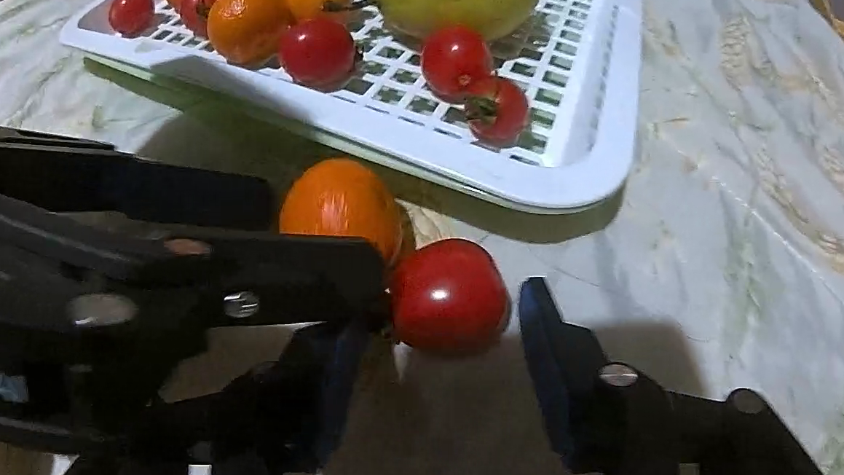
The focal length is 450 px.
Q1. Between the red tomato at (451, 304) and the cherry tomato at (456, 57), which is at greater depth?
A1. the cherry tomato

Q2. Do you know how wide the red tomato at (451, 304) is in inches?
A2. 1.2in

